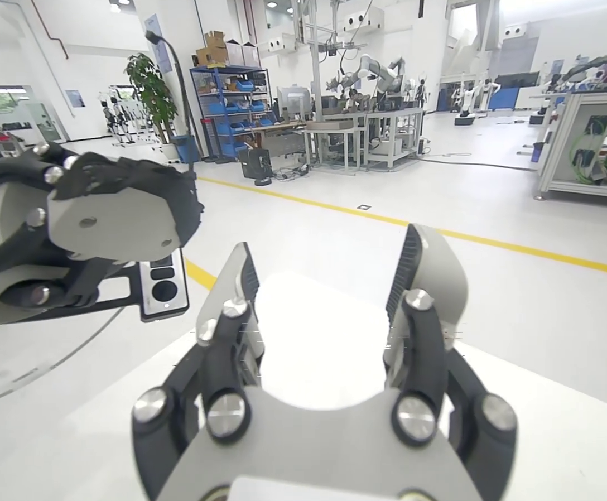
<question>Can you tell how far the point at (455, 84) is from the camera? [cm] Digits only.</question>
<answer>530.0</answer>
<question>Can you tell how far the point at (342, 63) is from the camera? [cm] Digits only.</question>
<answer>394.6</answer>
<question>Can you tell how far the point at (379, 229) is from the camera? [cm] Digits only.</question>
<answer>213.5</answer>
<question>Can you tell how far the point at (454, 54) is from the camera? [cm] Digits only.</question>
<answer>500.6</answer>
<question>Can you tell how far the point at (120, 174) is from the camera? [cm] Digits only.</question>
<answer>10.3</answer>
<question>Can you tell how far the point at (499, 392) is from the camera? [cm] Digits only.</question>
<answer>30.8</answer>
